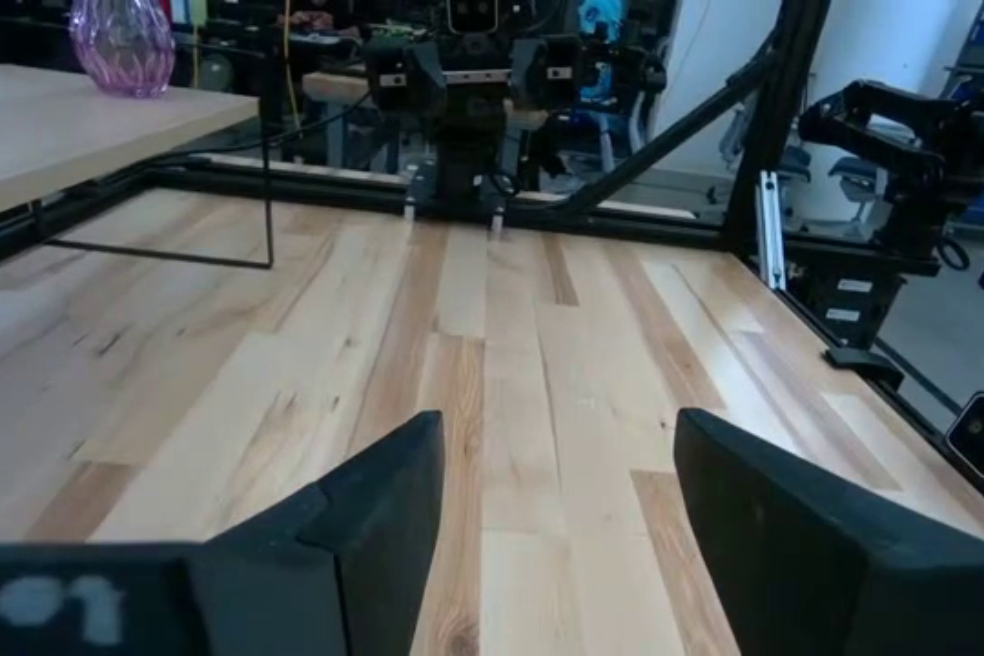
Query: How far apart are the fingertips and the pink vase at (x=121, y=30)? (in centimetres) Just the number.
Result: 43.6
